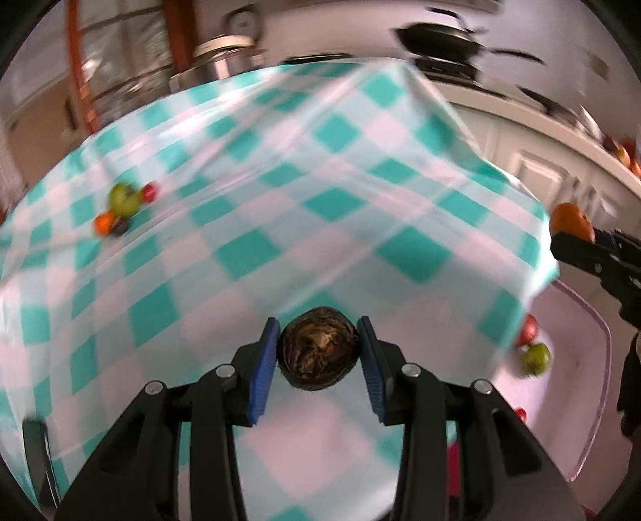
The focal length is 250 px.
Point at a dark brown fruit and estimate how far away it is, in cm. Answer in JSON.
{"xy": [318, 352], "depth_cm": 9.6}
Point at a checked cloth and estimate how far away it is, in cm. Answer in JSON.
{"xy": [248, 168], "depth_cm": 36.8}
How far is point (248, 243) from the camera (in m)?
0.244
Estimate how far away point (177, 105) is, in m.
0.366
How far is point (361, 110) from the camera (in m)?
0.330
